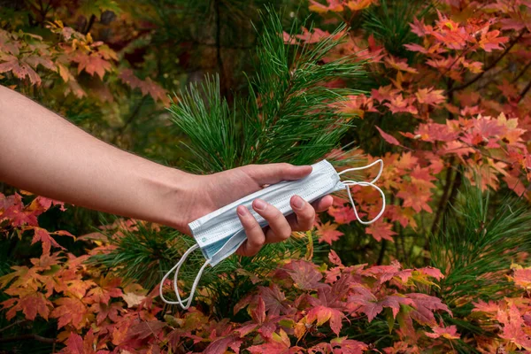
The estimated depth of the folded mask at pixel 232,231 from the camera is 862 mm.
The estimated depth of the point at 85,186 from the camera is 830 mm.
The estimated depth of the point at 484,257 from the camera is 995 mm.
